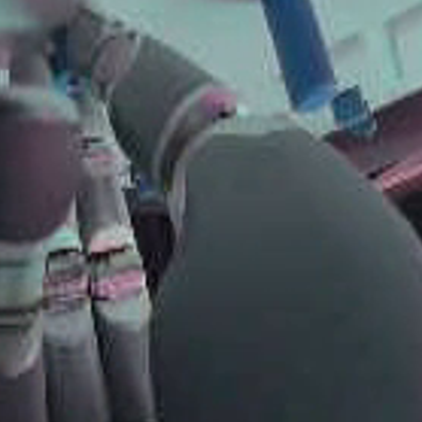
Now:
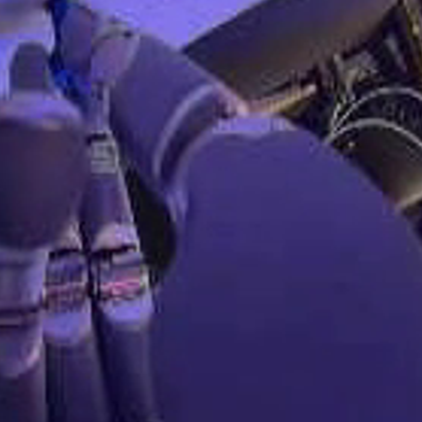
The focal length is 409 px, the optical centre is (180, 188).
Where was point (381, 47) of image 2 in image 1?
out of view
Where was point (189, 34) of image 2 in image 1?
out of view
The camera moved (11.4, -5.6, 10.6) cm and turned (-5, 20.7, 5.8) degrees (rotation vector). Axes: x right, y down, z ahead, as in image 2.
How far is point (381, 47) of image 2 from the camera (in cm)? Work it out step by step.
Same point in image 1: out of view, so can't triangulate
Depth by eye: about 60.6 cm
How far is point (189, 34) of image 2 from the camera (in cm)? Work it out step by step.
Same point in image 1: out of view, so can't triangulate
Depth by eye: about 24.5 cm
